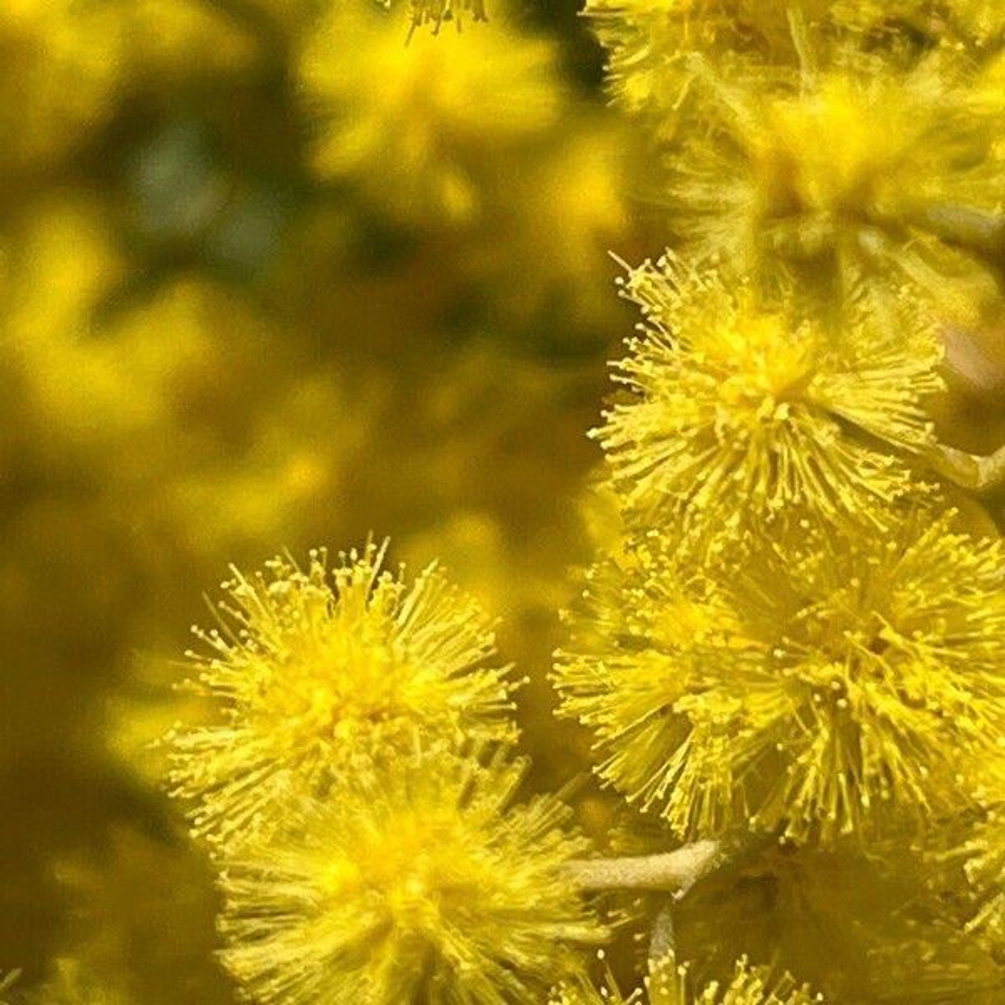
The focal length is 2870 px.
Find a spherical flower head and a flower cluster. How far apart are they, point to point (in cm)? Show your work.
Spherical flower head: at (412, 895), depth: about 6.5 cm
Flower cluster: at (374, 796), depth: about 6.6 cm
Difference in the image plane: about 0.2 cm
Depth difference = 6.6 - 6.5 = 0.1 cm
Distance = sqrt(difference in the image plane^2 + depth difference^2) = sqrt(0.2^2 + 0.1^2) = 0.2 cm
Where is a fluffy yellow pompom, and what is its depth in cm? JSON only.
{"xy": [330, 685], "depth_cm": 6.7}
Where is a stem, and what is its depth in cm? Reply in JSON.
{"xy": [649, 870], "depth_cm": 6.8}
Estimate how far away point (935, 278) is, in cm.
6.9
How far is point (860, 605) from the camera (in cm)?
6.5
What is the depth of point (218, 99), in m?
0.079
